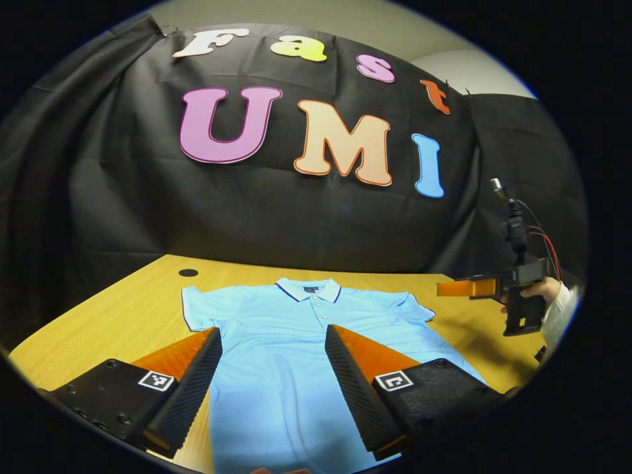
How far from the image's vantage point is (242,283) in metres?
0.48

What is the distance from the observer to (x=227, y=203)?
0.55m

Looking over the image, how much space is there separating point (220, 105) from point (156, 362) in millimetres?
702

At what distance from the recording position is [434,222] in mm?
700

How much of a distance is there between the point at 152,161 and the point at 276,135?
389 millimetres

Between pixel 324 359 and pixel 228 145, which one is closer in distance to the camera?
pixel 324 359

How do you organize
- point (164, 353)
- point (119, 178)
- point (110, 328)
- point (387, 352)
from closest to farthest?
1. point (164, 353)
2. point (387, 352)
3. point (110, 328)
4. point (119, 178)

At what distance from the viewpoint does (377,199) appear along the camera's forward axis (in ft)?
2.09

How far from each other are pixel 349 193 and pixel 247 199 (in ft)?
0.97

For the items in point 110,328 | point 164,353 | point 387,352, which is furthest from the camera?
point 110,328

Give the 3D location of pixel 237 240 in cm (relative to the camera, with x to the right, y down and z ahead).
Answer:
(-22.8, 1.1, 58.7)

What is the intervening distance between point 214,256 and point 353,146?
0.57 metres

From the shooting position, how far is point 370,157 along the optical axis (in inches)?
23.57

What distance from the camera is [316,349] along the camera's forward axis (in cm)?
26.3

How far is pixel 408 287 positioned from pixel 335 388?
49.1 cm

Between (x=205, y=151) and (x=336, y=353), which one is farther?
(x=205, y=151)

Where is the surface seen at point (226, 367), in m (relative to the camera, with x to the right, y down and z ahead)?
(-0.100, 0.180, 0.190)

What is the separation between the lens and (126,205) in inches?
17.56

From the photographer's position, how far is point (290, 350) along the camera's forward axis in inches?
9.87

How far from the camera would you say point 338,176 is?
23.49 inches

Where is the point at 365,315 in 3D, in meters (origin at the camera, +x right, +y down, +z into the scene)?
(0.104, 0.173, 0.383)

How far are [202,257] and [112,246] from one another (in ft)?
1.06

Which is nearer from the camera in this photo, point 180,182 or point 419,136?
point 180,182
